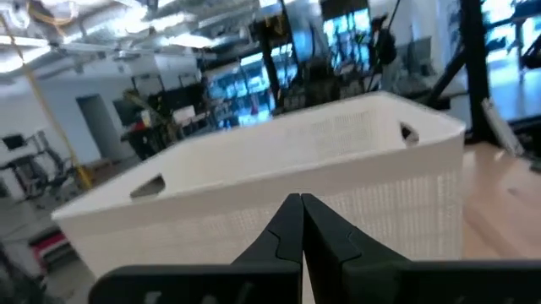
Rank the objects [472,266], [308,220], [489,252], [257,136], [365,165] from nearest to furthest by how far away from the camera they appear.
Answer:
1. [472,266]
2. [308,220]
3. [365,165]
4. [489,252]
5. [257,136]

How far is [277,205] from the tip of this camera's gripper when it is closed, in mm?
99

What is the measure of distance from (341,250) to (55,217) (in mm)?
292

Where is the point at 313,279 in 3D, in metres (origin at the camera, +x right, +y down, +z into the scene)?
(0.013, 0.039, 0.085)

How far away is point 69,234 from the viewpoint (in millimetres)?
257

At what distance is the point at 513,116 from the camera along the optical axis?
2.274 ft

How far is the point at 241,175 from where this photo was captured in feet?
1.669

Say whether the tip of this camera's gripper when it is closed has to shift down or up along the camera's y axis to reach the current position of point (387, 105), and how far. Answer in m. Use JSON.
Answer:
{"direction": "up", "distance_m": 0.091}

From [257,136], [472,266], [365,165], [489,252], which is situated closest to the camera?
[472,266]

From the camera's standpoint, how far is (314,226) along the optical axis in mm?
78

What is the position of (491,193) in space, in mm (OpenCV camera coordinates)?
(378, 68, 467)

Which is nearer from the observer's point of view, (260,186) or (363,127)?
(260,186)

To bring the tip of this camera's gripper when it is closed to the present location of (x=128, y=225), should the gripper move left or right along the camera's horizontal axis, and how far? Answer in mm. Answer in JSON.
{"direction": "left", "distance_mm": 137}

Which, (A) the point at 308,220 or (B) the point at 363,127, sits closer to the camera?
(A) the point at 308,220

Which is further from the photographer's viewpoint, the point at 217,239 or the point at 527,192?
the point at 527,192

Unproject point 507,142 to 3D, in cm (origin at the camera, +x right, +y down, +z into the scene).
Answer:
(51.9, -2.7, 59.8)

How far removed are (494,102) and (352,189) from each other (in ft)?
2.183

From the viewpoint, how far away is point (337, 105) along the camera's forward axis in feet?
1.466

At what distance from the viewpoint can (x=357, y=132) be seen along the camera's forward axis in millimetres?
448

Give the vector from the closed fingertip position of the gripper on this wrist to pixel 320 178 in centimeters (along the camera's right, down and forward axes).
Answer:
(2.4, -0.2, 8.4)

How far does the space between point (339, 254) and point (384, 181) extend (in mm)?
142

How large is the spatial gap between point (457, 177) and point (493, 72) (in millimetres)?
648

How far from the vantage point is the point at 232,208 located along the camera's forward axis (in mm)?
213

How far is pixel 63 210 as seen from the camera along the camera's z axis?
0.262 metres

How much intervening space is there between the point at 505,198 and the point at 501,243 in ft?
0.409

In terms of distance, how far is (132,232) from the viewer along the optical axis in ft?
0.792

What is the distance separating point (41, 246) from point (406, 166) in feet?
10.440
